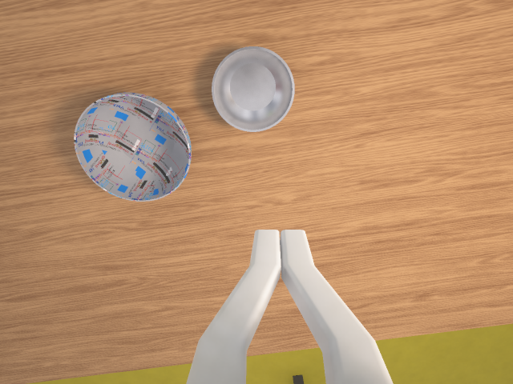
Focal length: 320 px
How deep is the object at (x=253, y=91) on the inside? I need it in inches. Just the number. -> 1
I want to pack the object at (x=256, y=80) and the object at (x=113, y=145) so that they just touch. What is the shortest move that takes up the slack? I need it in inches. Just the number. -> 2
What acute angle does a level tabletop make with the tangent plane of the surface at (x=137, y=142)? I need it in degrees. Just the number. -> 0
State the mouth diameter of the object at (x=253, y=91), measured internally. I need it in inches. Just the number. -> 4
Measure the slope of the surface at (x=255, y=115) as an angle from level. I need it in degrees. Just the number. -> 37
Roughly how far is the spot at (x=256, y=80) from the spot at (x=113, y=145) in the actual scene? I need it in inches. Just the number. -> 9
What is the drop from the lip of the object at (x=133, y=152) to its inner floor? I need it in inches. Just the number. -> 2
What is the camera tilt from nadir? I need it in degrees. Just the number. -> 28
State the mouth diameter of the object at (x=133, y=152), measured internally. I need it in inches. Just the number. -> 6
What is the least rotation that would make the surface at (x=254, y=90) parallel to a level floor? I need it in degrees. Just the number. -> 0
